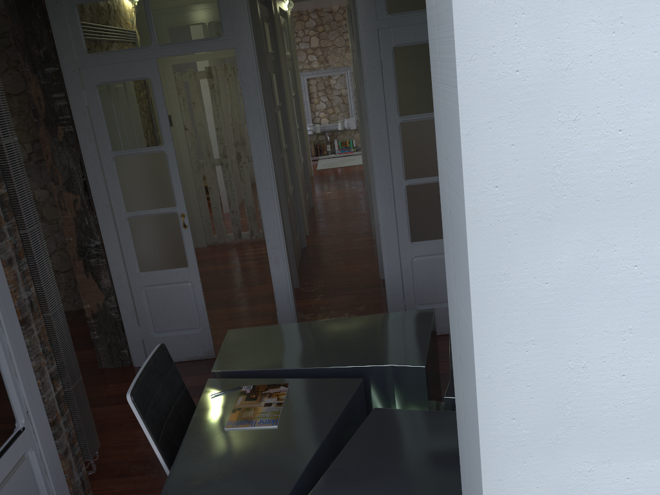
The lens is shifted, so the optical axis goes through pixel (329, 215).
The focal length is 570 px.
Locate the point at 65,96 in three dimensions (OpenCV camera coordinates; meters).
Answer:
(-1.75, -0.79, 3.78)

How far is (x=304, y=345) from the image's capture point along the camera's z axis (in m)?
2.91

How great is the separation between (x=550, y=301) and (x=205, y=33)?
10.5 feet

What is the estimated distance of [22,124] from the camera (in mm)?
5063

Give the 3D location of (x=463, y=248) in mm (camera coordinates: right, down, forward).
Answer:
(183, 45, 780)

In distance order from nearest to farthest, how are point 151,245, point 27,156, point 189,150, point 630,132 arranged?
point 630,132 → point 151,245 → point 27,156 → point 189,150

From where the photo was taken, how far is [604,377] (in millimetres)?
1031

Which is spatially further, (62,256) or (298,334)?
(62,256)

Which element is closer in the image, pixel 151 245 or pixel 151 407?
pixel 151 407

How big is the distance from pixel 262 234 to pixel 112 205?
10.3 ft

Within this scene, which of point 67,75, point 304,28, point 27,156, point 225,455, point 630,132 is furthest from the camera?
point 304,28

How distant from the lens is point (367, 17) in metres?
3.58

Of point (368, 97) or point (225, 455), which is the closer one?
point (225, 455)

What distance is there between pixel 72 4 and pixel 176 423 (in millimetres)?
2690

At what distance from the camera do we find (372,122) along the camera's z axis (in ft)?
12.3

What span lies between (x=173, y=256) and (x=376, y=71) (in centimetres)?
190

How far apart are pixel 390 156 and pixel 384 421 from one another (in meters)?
2.02

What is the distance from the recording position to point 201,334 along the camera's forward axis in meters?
4.21

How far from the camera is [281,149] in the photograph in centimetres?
559

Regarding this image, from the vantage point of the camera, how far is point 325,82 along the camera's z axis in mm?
11923

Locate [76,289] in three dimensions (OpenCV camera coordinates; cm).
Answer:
(-244, 71, 548)

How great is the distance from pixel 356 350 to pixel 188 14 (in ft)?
7.68

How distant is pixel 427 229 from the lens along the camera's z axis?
157 inches
